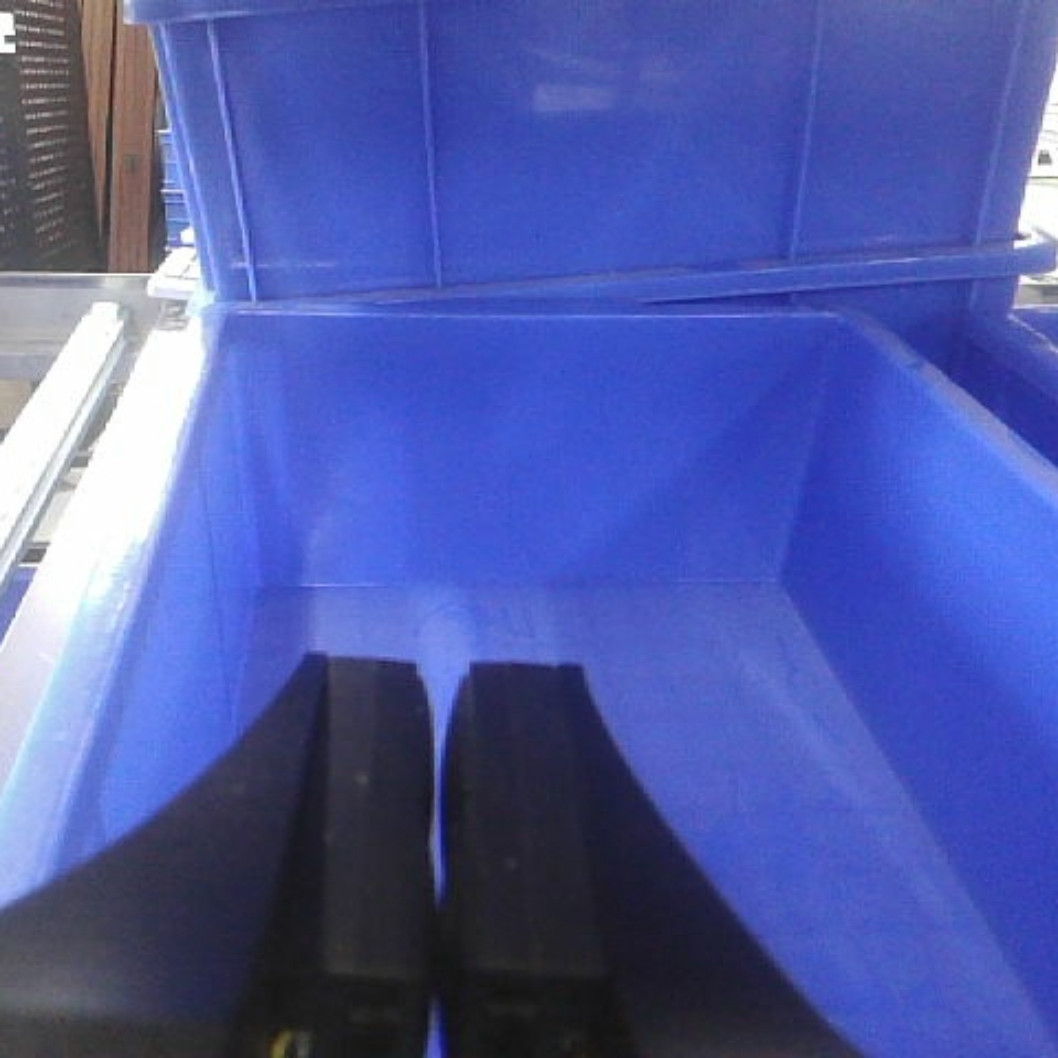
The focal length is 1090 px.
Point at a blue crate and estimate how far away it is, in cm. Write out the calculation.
Position in the image: (380, 144)
Edges: (184, 149), (1032, 149)
Size in pixels = 1032 - 184 = 848 px
Actual size: about 43.5 cm
Distance from the camera = focal length * actual size / size in pixels = 1090 * 43.5 / 848 = 55.9 cm
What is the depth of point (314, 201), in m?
0.554
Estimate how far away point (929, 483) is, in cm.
48.5
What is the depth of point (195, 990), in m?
0.062
